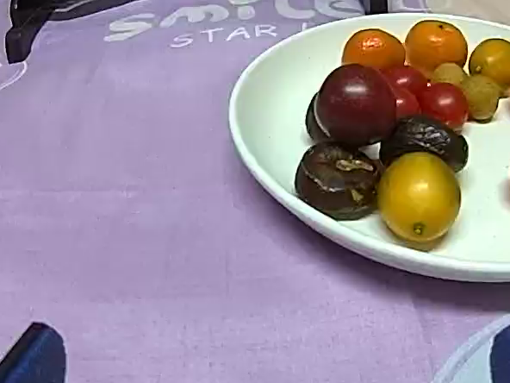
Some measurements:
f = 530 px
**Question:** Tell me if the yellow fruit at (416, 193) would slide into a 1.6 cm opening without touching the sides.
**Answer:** no

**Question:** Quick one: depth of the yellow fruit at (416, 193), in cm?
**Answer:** 22.0 cm

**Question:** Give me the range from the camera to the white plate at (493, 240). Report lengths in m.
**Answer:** 0.236 m

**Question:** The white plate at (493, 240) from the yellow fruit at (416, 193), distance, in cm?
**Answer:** 5.2 cm

